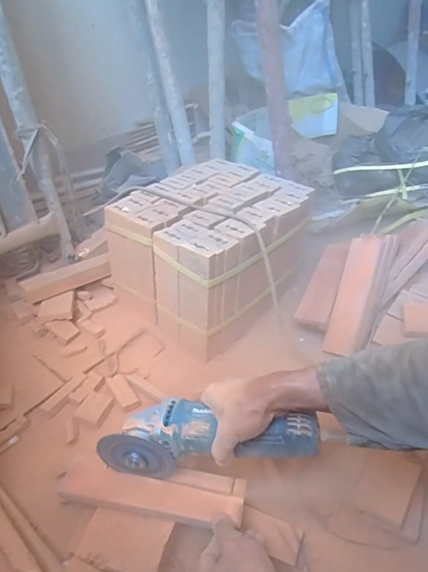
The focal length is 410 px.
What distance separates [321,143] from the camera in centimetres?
147.9

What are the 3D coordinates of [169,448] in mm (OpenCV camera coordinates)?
(-55, 199, 498)

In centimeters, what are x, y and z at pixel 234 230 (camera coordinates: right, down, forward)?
(3.4, -9.5, 69.7)

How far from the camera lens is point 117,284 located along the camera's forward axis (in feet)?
2.824

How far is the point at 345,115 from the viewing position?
4.767 feet

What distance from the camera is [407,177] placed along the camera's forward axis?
117.3 centimetres

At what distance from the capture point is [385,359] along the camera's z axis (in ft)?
1.280

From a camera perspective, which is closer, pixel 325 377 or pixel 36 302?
pixel 325 377

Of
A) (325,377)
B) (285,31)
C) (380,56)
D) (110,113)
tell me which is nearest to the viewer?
(325,377)

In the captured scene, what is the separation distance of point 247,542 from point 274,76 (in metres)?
0.783

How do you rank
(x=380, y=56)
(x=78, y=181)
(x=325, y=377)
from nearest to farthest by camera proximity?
(x=325, y=377) → (x=78, y=181) → (x=380, y=56)

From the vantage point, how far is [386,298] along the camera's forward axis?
810 mm

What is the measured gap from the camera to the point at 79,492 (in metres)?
0.515

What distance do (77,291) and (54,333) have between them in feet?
0.420

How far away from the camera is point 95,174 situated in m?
1.327

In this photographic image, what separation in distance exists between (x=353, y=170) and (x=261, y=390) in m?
0.915

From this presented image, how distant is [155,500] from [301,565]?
0.196 meters

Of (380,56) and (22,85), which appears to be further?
(380,56)

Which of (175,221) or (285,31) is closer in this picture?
(175,221)

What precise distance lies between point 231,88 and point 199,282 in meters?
1.121

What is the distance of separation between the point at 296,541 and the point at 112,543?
0.753 ft

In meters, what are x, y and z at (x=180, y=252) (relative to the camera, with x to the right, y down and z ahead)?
(-0.055, -0.055, 0.671)

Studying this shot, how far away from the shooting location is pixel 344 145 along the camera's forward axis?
4.069ft
